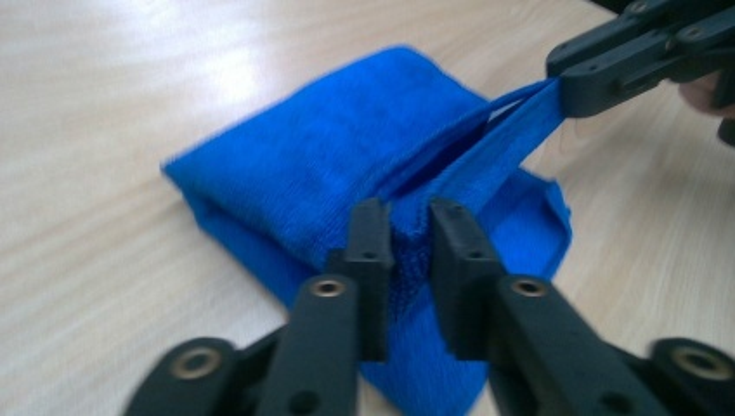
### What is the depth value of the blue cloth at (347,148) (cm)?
The camera is 16.7 centimeters from the blue cloth at (347,148).

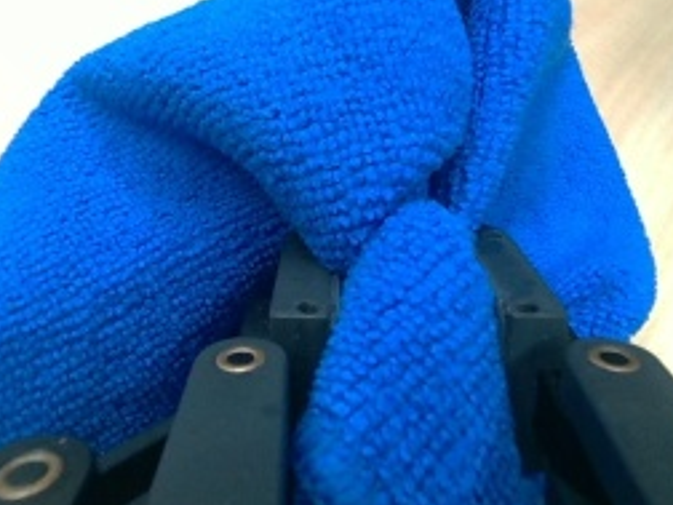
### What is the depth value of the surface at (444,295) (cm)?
The camera is 7.9 centimeters from the surface at (444,295).

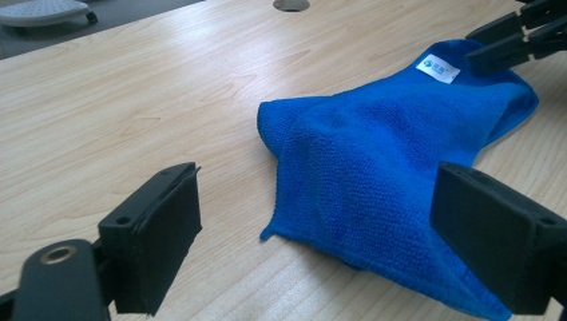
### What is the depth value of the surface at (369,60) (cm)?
The camera is 30.1 centimeters from the surface at (369,60).

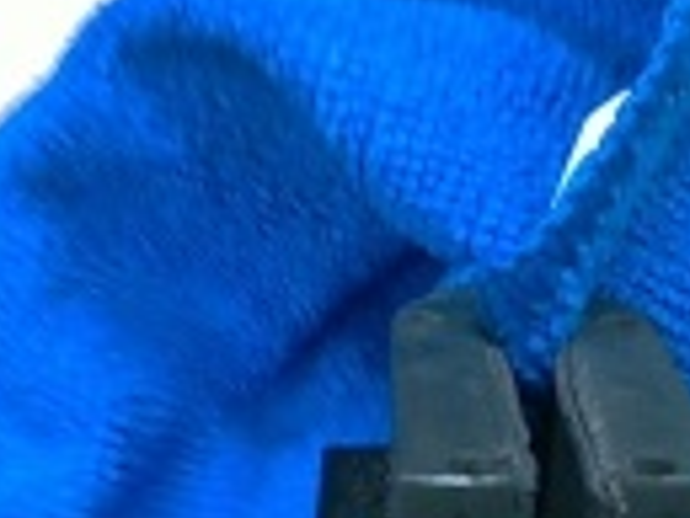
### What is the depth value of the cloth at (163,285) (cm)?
The camera is 13.9 centimeters from the cloth at (163,285).

